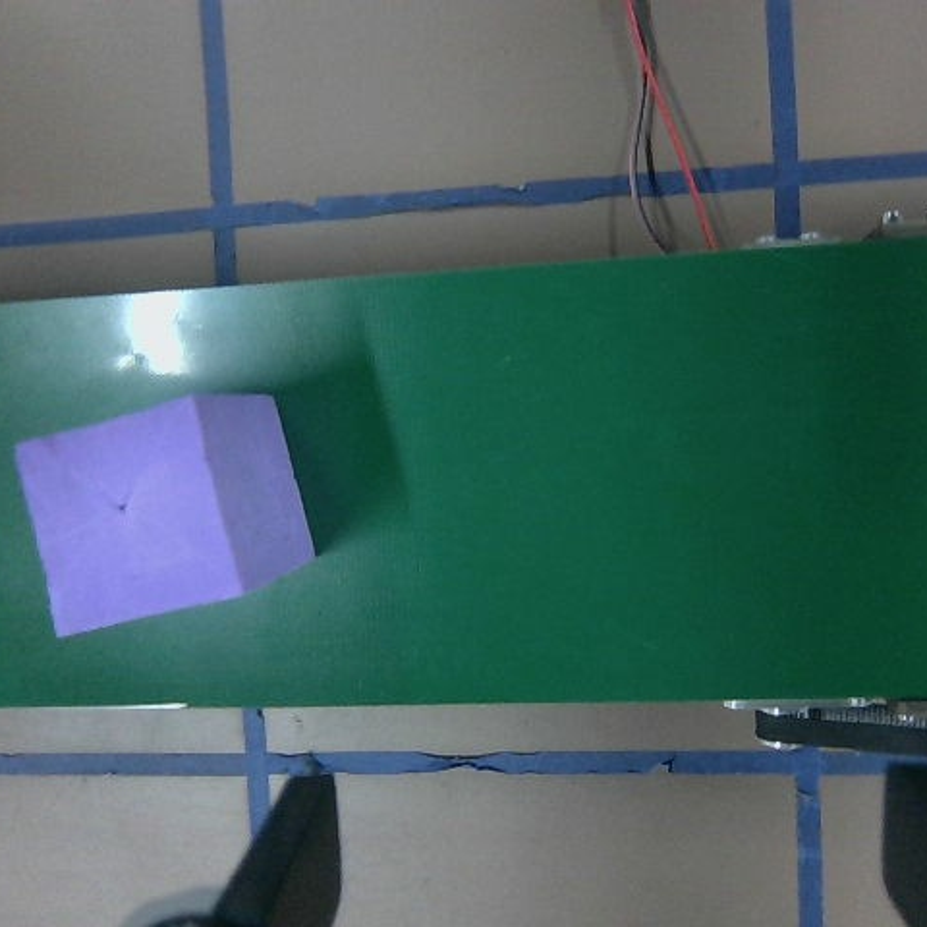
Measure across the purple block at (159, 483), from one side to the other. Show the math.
Actual size ≈ 6.1 cm
Edge pixels: (142, 409), (188, 607)
Size in the image = √((188 − 142)² + (607 − 409)²) = 203 px
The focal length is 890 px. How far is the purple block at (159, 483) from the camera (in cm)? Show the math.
Distance from the camera = focal length × actual size ÷ size in the image = 890 × 6.1 ÷ 203 = 26.7 cm
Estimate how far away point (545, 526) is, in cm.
30.2
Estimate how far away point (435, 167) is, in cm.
37.2
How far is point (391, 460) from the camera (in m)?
0.307
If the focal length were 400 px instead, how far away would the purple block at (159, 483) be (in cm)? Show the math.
Distance from the camera = focal length × actual size ÷ size in the image = 400 × 6.1 ÷ 203 = 12.0 cm
